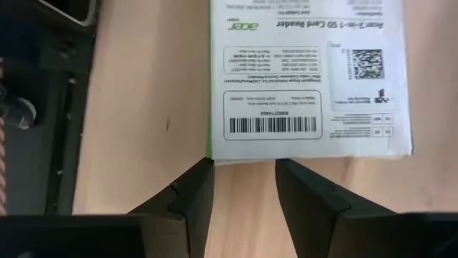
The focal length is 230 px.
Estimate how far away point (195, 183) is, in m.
0.075
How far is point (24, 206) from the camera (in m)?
0.117
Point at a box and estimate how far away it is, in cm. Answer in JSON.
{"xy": [310, 92], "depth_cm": 10.4}
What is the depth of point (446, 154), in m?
0.118
